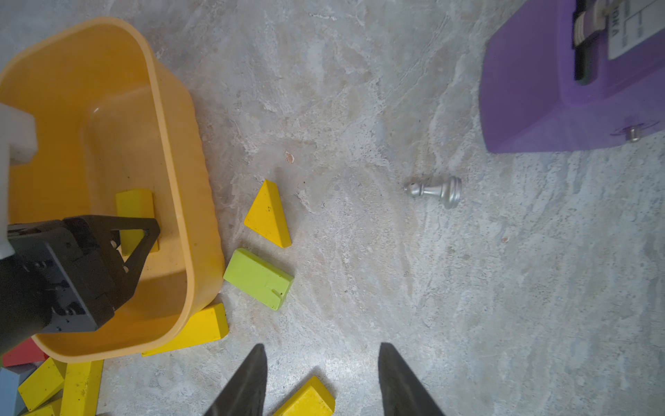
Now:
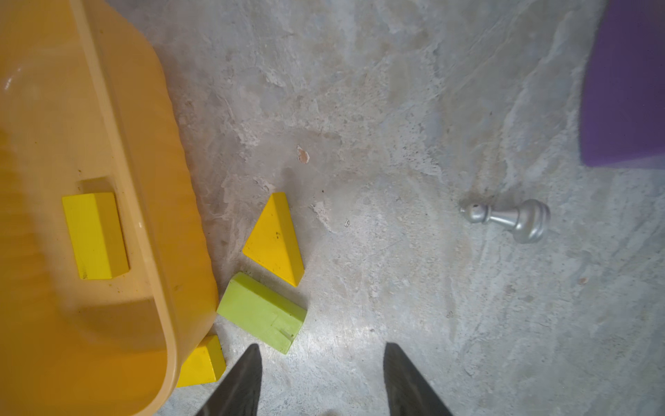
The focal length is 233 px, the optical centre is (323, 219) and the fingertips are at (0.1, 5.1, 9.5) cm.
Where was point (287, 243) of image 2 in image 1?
[276, 216]
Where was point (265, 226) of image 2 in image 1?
[260, 202]
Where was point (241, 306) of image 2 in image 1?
[242, 271]
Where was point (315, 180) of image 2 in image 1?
[298, 175]
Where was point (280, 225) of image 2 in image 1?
[271, 202]
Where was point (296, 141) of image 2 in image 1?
[284, 148]
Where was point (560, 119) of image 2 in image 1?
[468, 122]
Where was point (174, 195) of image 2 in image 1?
[197, 184]
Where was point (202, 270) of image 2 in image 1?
[214, 242]
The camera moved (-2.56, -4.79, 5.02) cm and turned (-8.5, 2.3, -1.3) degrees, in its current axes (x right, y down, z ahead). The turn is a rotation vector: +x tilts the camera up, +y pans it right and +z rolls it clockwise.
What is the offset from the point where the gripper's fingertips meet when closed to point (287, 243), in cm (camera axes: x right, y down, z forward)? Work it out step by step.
Same point in image 1: (276, 216)
Lens distortion: small
Corrected for the turn = (276, 216) rotated by (8.5, -2.3, 1.3) degrees = (266, 180)
Disparity in y = 180 - 243 = -63 px
Pixels from centre = 180 - 219 = -39 px
Depth = (focal length × move down - pixels from centre × move ahead) / disparity = (233 × (-4.79) - (-39) × 5.02) / (-63) = (-1116.07 - (-195.78)) / (-63) = -920.29 / (-63) = 14.6 cm
Right of the camera = (x - centre x) × depth / focal length = (287 - 323) × 14.6 / 233 = -2.3 cm
Down from the camera = (y - centre y) × depth / focal length = (243 - 219) × 14.6 / 233 = 1.5 cm
Offset = (right, down, depth) - fingertips = (-2.3, 1.5, 14.6) - (0.1, 5.1, 9.5) = (-2.4, -3.6, 5.1) cm
Between the fingers? no
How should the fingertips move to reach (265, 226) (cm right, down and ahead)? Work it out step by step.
Same point in image 1: (260, 202)
Lens distortion: small
Corrected for the turn = (260, 202) rotated by (8.5, -2.3, 1.3) degrees = (249, 165)
Disparity in y = 165 - 226 = -61 px
Pixels from centre = 165 - 219 = -54 px
Depth = (focal length × move down - pixels from centre × move ahead) / disparity = (233 × (-4.79) - (-54) × 5.02) / (-61) = (-1116.07 - (-271.08)) / (-61) = -844.99 / (-61) = 13.9 cm
Right of the camera = (x - centre x) × depth / focal length = (265 - 323) × 13.9 / 233 = -3.5 cm
Down from the camera = (y - centre y) × depth / focal length = (226 - 219) × 13.9 / 233 = 0.4 cm
Offset = (right, down, depth) - fingertips = (-3.5, 0.4, 13.9) - (0.1, 5.1, 9.5) = (-3.6, -4.7, 4.4) cm
Between the fingers? no
